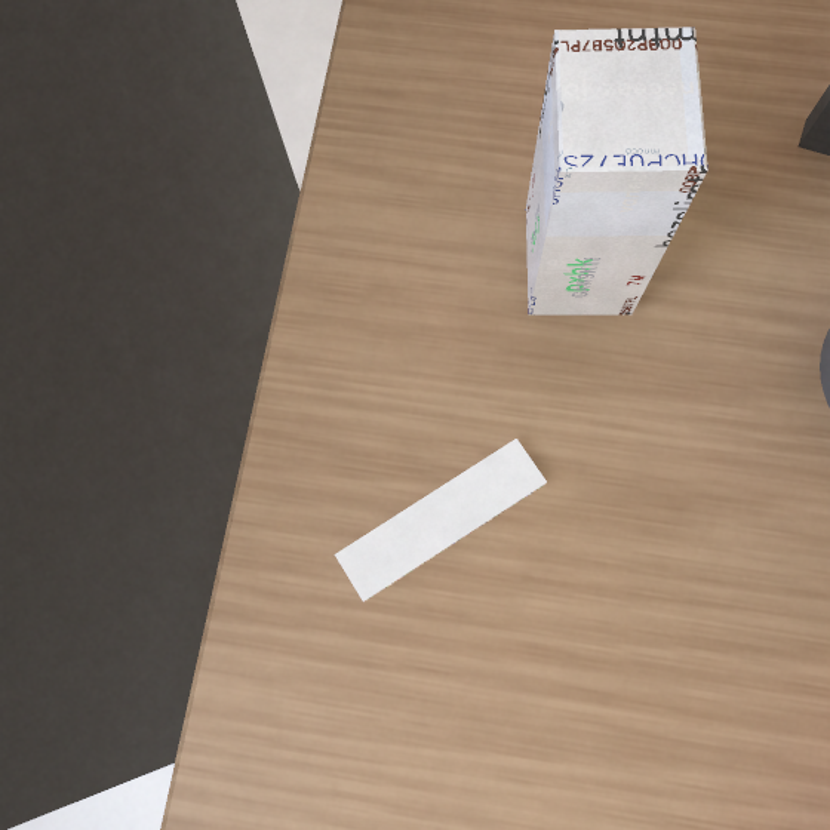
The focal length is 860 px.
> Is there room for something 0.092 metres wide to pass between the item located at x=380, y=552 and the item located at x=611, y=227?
no
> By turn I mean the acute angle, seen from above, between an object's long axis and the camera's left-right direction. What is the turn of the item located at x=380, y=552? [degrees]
32
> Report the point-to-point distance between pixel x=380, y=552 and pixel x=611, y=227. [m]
0.116
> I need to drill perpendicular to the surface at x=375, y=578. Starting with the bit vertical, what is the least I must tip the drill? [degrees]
0
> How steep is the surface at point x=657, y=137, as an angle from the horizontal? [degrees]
0
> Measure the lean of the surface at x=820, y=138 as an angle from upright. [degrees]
0
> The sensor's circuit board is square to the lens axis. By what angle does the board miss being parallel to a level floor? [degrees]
16
